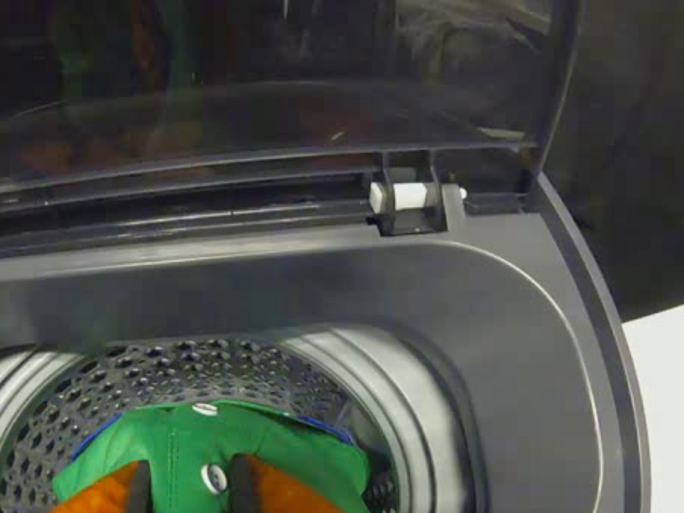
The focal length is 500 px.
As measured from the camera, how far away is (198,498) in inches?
4.51

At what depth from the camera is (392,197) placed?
0.795ft

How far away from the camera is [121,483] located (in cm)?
11.4

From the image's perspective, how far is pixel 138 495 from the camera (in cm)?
10.8

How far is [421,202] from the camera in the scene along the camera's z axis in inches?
9.73

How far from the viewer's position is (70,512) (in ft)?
0.310
